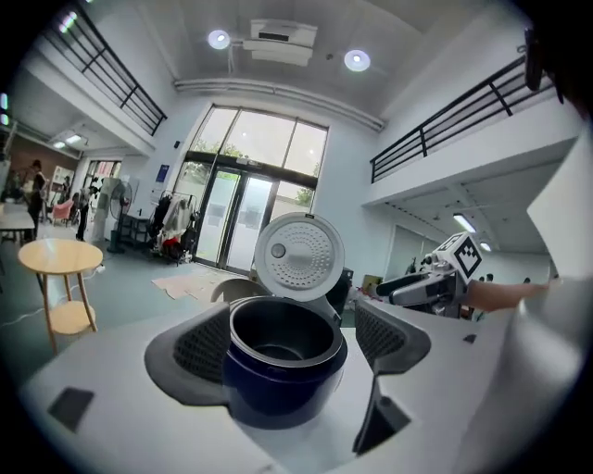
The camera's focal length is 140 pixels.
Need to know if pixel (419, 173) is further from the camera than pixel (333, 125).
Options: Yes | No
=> No
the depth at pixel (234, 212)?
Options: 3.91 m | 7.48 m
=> 3.91 m
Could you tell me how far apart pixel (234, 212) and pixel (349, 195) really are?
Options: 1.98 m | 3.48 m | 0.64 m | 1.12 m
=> 3.48 m
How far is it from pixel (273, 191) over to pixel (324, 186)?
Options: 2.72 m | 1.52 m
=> 1.52 m
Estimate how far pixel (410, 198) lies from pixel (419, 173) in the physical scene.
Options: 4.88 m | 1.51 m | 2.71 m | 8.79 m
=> 1.51 m
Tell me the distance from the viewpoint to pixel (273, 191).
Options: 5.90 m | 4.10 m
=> 4.10 m
